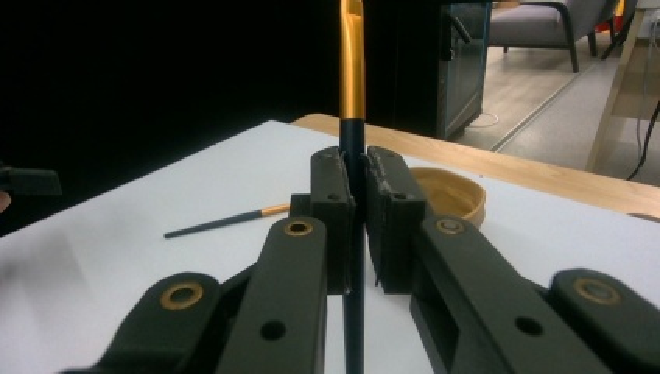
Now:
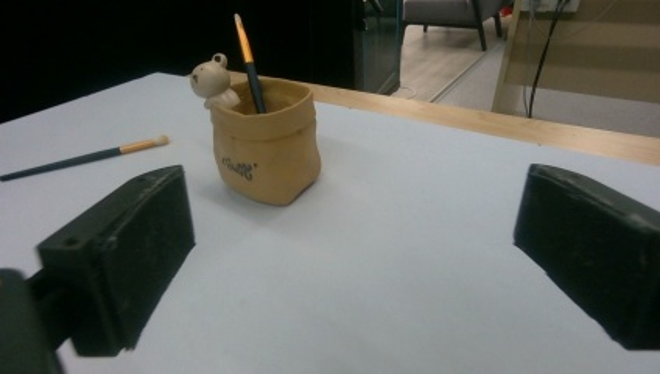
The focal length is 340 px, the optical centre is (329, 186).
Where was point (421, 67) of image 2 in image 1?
[502, 92]
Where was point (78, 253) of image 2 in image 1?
on the gripper
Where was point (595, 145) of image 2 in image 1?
out of view
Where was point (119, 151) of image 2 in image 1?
[260, 214]
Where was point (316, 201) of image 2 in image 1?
hidden
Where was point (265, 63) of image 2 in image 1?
hidden
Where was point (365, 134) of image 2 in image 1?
[505, 212]
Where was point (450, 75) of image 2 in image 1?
[537, 100]
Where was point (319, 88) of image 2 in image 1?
[432, 142]
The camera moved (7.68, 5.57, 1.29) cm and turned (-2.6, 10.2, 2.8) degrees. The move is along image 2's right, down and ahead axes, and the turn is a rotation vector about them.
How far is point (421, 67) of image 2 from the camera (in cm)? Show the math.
Match in image 1: (502, 92)
Lens distortion: small
Without the rotation = (502, 92) rotated by (2.6, -10.2, -2.8) degrees = (428, 76)
Parallax in y = 76 - 67 = 9 px, too small to triangulate
Depth by eye ≈ 272.6 cm
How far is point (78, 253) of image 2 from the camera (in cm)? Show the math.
Match in image 1: it moves with the camera, so can't triangulate
Depth by eye ≈ 5.5 cm
